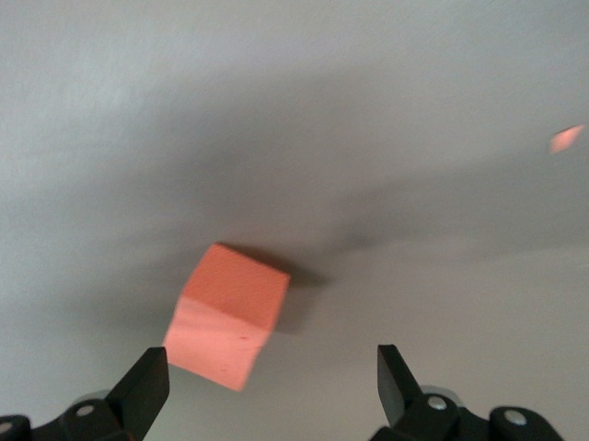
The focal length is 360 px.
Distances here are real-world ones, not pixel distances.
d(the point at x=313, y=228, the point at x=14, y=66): 22.0 cm
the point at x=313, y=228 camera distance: 24.2 cm
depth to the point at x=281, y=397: 32.6 cm
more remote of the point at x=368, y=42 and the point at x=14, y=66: the point at x=14, y=66
